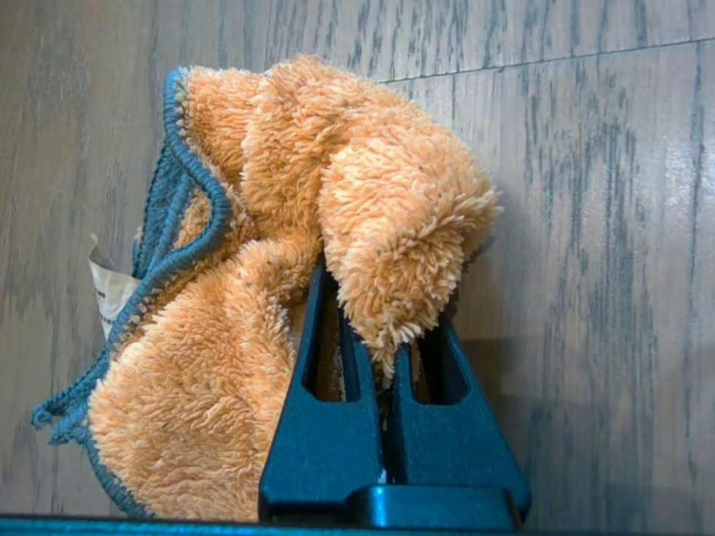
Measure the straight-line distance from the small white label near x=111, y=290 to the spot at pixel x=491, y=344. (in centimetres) 13.3 centimetres
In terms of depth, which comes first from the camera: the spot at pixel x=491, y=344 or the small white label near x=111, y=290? The spot at pixel x=491, y=344
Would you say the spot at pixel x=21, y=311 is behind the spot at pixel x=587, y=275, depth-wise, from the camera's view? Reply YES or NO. YES
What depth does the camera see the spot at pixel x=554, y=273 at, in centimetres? 12.7 centimetres
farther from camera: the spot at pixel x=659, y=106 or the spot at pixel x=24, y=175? The spot at pixel x=24, y=175
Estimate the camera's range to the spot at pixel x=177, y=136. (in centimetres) 12.8 centimetres
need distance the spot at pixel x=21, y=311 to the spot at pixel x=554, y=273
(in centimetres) 20.6 centimetres
